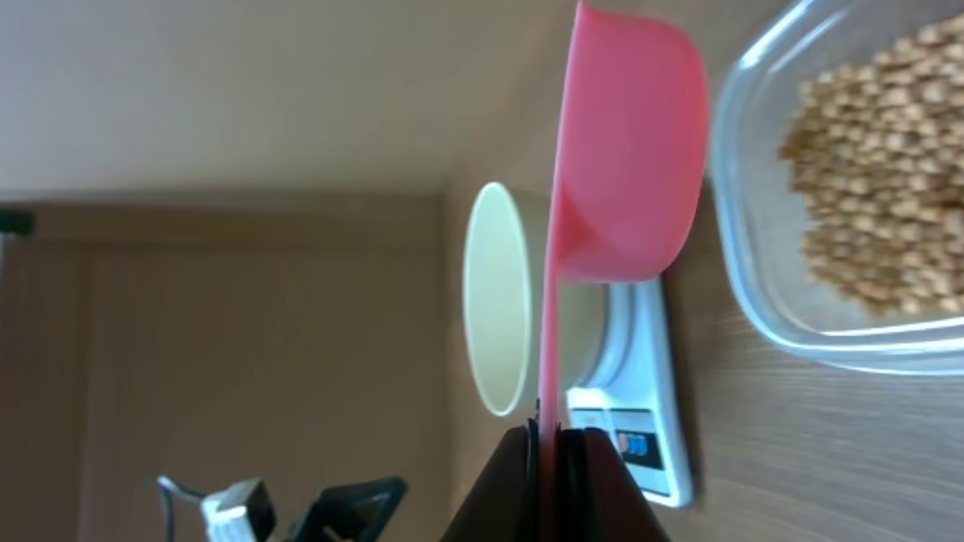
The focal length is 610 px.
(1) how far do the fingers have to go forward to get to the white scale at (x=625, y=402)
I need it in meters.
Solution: roughly 0.265 m
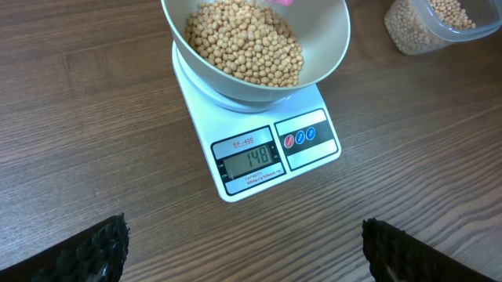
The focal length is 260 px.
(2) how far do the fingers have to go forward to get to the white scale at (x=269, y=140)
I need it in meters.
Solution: roughly 0.173 m
